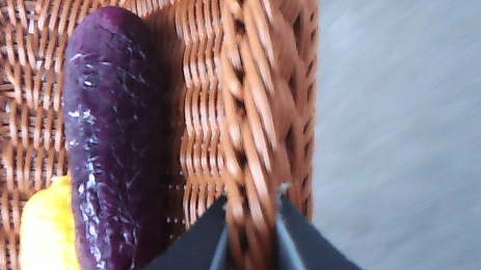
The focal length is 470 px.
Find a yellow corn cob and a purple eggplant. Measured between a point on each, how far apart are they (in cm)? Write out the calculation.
Yellow corn cob: at (50, 242), depth ~ 20.8 cm
Purple eggplant: at (115, 149), depth ~ 20.2 cm
Offset across the image ~ 5.2 cm
Depth offset = 20.8 - 20.2 = 0.6 cm
Straight-line distance = sqrt(offset across the image**2 + depth offset**2) = sqrt(5.2**2 + 0.6**2) = 5.2 cm
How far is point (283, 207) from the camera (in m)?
0.119
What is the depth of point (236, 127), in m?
0.117
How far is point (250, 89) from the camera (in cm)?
11.8
